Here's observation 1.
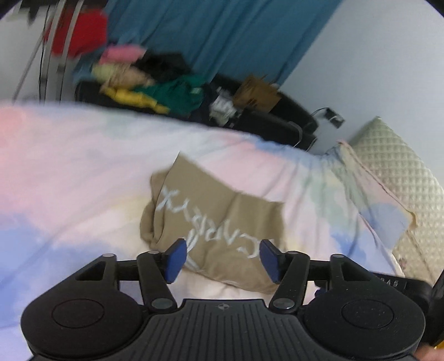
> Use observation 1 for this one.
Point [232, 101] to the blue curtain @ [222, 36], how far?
Approximately 52.0 cm
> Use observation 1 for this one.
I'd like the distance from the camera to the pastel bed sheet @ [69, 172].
Approximately 31.2 cm
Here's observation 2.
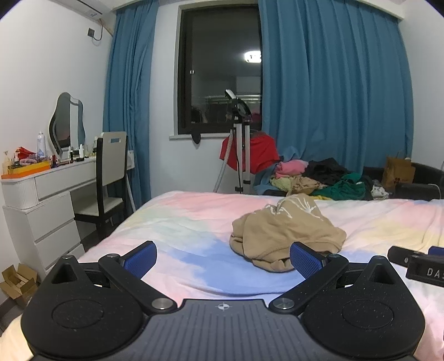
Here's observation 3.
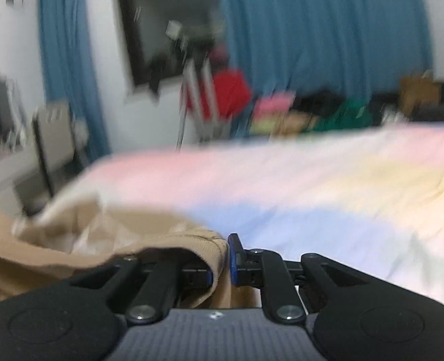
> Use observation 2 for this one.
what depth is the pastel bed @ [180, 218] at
Approximately 57.3 cm
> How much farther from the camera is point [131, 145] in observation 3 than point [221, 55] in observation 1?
54.7 cm
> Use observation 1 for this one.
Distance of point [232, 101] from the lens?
Approximately 141.2 cm
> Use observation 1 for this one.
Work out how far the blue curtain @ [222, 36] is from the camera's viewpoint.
Approximately 117.8 cm
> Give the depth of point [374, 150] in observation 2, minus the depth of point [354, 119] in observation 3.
35.0 cm
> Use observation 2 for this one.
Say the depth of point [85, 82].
Approximately 123.9 cm
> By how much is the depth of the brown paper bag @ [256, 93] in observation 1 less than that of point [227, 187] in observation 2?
39.2 cm
